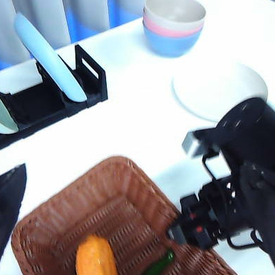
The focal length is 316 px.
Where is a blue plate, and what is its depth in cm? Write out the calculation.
Position in the image: (49, 56)
Endpoints: (14, 18), (83, 101)
Size in the image = sqrt((83 - 14)**2 + (101 - 18)**2) = 108 px
Actual size ~ 19.4 cm
Distance from the camera = focal length * actual size / size in the image = 316 * 19.4 / 108 = 56.8 cm
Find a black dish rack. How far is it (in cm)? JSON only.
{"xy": [47, 98], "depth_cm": 66.2}
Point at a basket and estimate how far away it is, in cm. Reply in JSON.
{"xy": [109, 200], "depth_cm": 51.0}
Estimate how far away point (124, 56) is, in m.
0.802
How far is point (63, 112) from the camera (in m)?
0.647
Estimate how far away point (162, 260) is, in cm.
43.4
